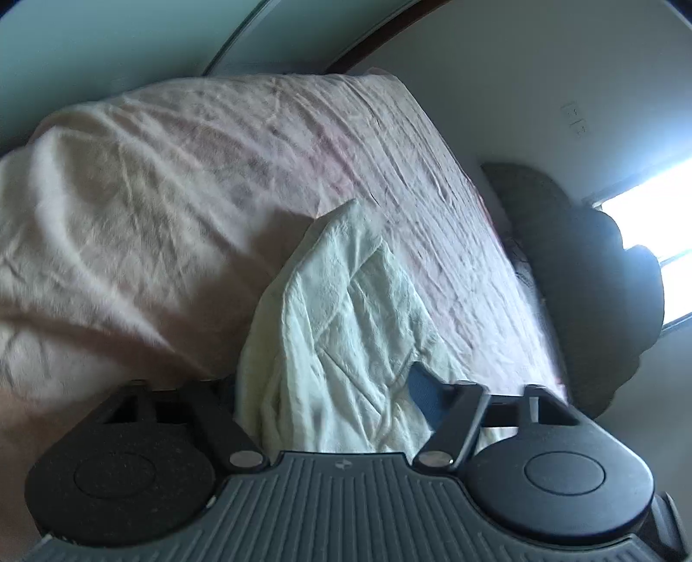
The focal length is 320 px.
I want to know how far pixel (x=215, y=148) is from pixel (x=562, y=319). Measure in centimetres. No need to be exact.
Approximately 188 centimetres.

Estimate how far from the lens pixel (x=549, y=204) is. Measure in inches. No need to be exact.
Approximately 49 inches.

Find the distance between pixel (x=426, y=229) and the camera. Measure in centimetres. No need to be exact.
Approximately 37 centimetres.

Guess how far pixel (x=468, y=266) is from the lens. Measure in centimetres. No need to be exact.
Approximately 47 centimetres.

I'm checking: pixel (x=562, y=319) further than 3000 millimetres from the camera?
Nope.

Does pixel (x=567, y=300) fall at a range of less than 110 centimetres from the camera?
Nope.

